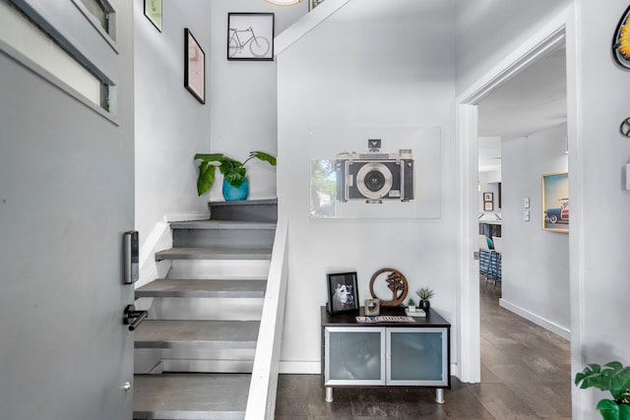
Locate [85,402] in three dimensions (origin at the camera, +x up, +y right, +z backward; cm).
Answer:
(-47, -56, -75)

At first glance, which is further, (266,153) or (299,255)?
(266,153)

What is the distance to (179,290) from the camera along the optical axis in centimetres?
175

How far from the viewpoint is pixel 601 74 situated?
3.76 feet

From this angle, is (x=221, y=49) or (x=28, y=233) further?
(x=221, y=49)

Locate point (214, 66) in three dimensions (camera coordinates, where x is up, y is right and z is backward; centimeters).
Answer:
(151, -106, -326)

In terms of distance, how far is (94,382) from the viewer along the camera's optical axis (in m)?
0.80

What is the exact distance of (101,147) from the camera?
0.84 metres

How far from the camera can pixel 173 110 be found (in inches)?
94.3

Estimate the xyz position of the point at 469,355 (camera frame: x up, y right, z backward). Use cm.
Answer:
(-103, 109, -219)

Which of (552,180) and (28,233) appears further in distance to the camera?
(552,180)

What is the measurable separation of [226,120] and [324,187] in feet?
5.20

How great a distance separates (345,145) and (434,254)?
1057 millimetres

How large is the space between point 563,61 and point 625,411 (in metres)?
2.06

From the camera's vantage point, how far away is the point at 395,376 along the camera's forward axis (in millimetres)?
1972

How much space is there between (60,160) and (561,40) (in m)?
1.91

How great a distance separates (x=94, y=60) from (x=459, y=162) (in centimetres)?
219

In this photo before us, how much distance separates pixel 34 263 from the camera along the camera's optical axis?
23.9 inches

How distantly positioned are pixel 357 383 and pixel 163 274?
4.75ft

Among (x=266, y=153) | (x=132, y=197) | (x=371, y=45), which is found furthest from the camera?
(x=266, y=153)

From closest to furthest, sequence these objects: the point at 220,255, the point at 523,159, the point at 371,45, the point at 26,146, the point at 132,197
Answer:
the point at 26,146
the point at 132,197
the point at 220,255
the point at 371,45
the point at 523,159

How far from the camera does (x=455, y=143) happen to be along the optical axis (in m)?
2.30

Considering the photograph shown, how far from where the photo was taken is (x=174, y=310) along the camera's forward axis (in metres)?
2.04
